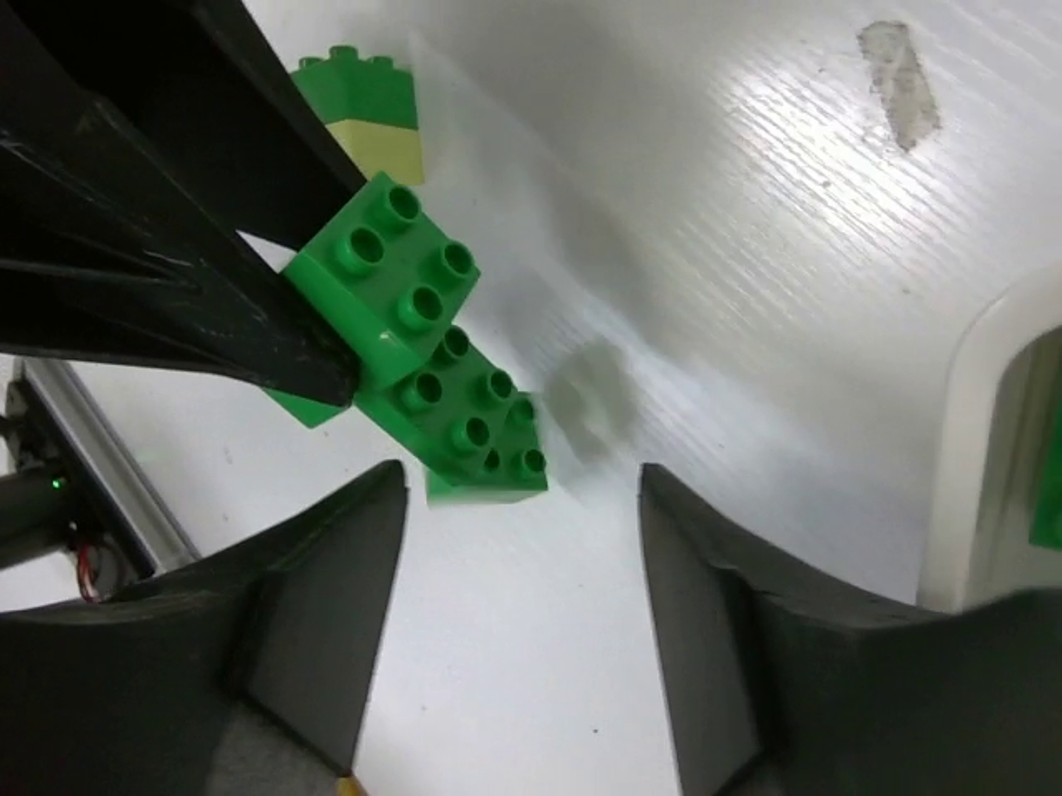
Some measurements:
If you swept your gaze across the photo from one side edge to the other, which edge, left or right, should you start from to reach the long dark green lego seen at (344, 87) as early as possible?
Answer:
left
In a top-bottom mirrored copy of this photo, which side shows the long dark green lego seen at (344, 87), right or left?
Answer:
left
